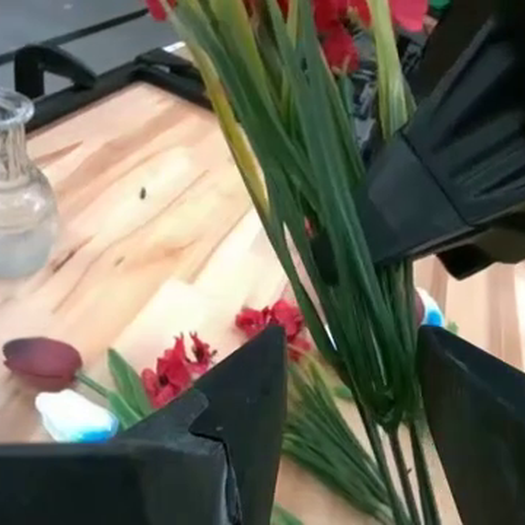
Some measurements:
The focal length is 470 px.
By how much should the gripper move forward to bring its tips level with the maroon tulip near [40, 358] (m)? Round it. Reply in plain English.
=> Along where the gripper points, the separation between its tips and the maroon tulip near [40, 358] is 0.17 m.
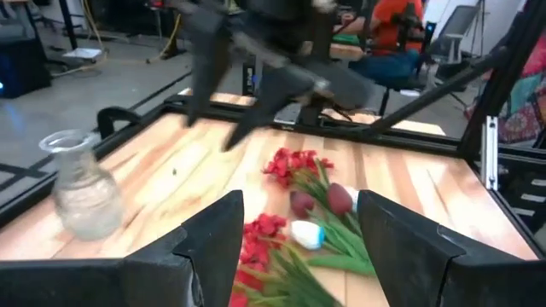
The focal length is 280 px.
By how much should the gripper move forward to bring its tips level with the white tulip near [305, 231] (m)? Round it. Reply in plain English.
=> Along where the gripper points, the separation between its tips and the white tulip near [305, 231] is 0.21 m.
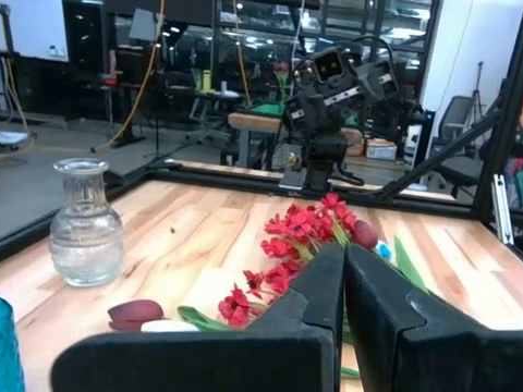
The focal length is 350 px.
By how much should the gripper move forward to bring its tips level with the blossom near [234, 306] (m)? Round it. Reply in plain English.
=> Along where the gripper points, the separation between its tips and the blossom near [234, 306] is 0.20 m.
